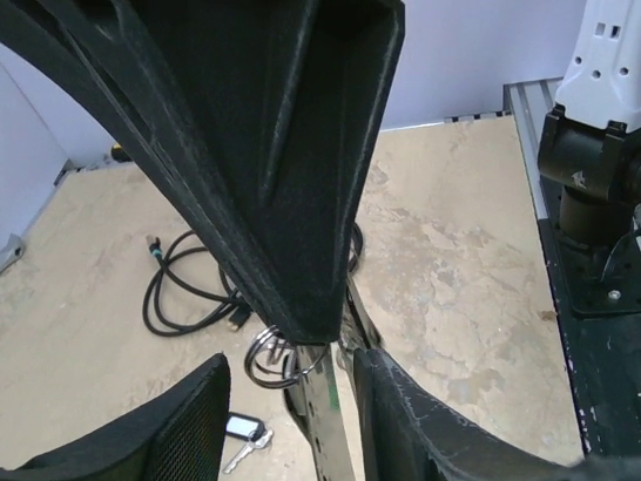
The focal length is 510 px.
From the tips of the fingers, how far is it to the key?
316 mm
